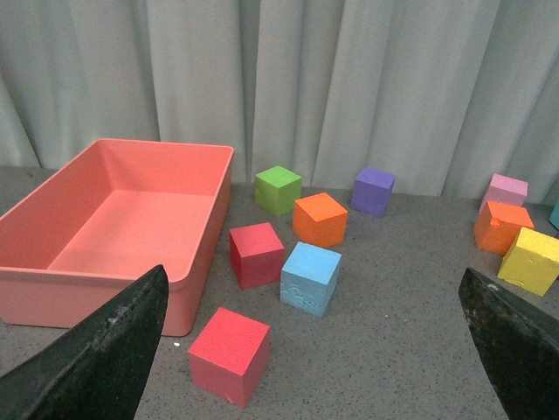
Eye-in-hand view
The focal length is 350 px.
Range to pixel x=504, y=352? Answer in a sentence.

The distance between the lens and pixel x=504, y=352 is 8.3 cm.

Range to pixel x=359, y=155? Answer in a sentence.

The distance between the lens and pixel x=359, y=155 is 67.9 cm.

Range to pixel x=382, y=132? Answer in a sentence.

The distance between the lens and pixel x=382, y=132 is 66.9 cm.

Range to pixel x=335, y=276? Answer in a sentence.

The distance between the lens and pixel x=335, y=276 is 45.2 cm.

